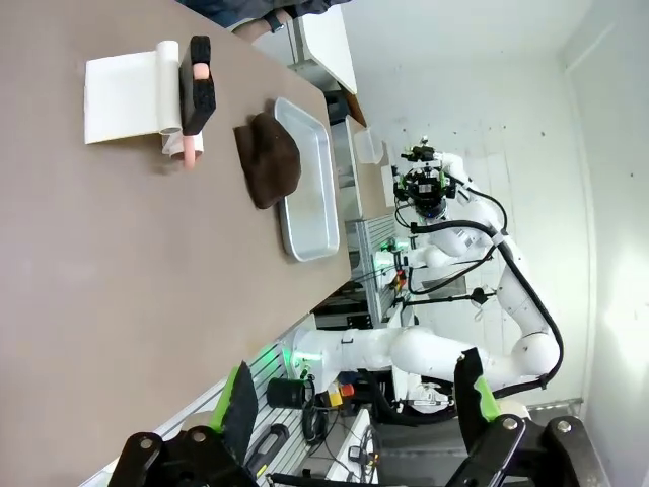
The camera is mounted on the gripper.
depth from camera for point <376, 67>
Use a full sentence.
The camera is separated from point <376, 67> by 3.49 m.
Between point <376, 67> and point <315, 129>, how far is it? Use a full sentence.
Measured point to point, point <315, 129> and point <376, 67> are 3.02 m apart.
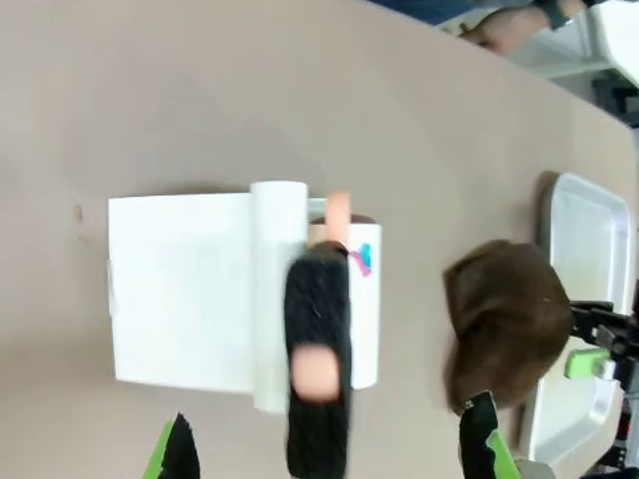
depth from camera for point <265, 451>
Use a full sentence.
The camera is separated from point <265, 451> by 0.31 m.
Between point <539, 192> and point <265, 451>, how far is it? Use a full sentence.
Measured point to point, point <265, 451> and point <539, 192> are 0.41 m apart.
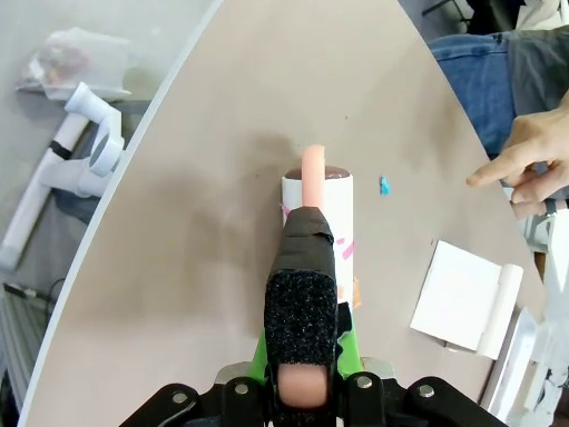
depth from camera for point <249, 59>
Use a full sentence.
The camera is separated from point <249, 59> by 0.24 m.
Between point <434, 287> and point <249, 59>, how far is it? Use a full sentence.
Measured point to point, point <249, 59> and point <434, 287> are 0.31 m apart.
